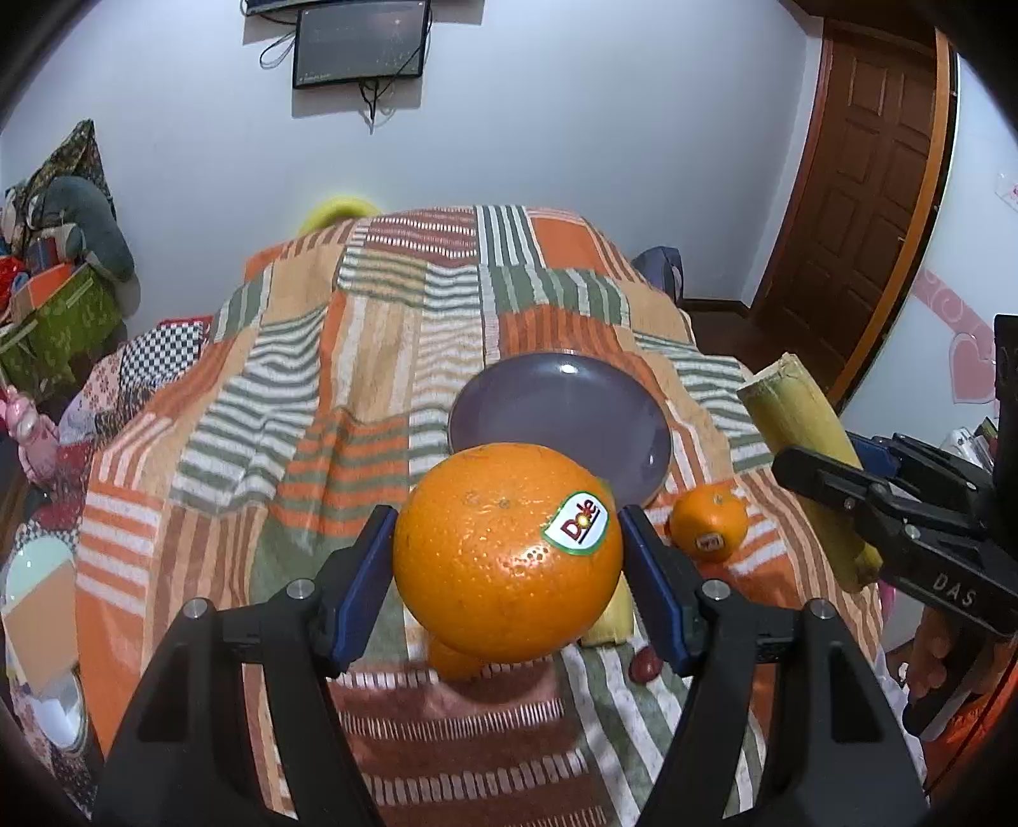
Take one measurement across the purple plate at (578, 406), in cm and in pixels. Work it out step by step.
True size ≈ 19.4 cm
Edge pixels: (465, 385), (670, 454)
Size in pixels = sqrt((670 - 465)^2 + (454 - 385)^2) = 216 px
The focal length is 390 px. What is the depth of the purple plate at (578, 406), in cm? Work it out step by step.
Depth = focal length * true size / size in pixels = 390 * 19.4 / 216 = 35.0 cm
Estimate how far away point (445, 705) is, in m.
0.173
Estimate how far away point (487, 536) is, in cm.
8.6
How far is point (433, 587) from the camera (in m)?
0.086
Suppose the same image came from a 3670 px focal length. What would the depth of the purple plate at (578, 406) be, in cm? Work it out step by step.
Depth = focal length * true size / size in pixels = 3670 * 19.4 / 216 = 329.6 cm
